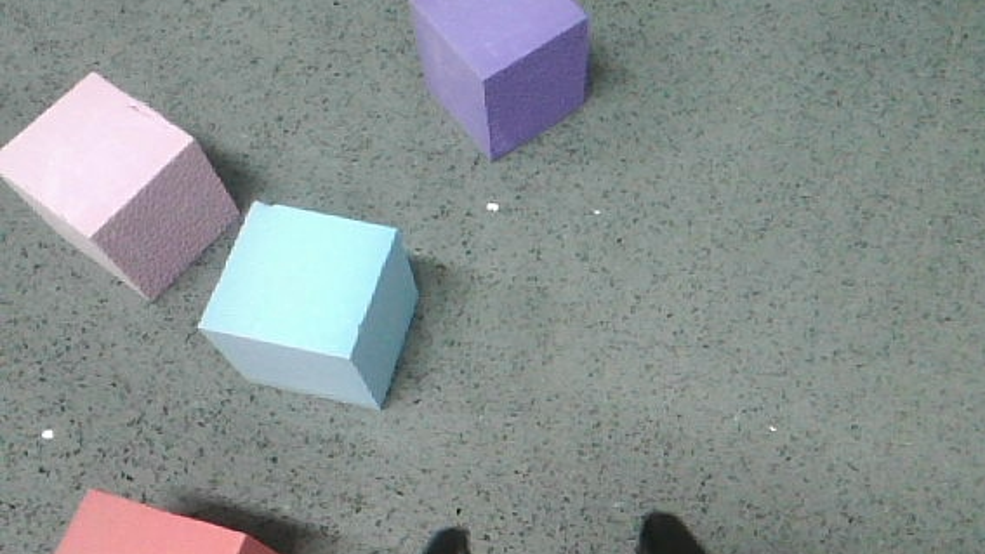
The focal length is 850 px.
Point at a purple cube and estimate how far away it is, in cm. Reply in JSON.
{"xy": [504, 39], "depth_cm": 38.6}
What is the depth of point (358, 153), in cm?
43.3
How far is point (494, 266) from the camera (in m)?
0.41
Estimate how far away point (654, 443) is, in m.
0.37
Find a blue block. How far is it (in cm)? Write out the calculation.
Position in the image: (310, 308)
Opposite edges: (220, 282), (408, 324)
Size in the image = sqrt((408 - 220)^2 + (324 - 282)^2) = 193 px
Actual size ≈ 8.1 cm
Distance from the camera = focal length * actual size / size in the image = 850 * 8.1 / 193 = 35.7 cm
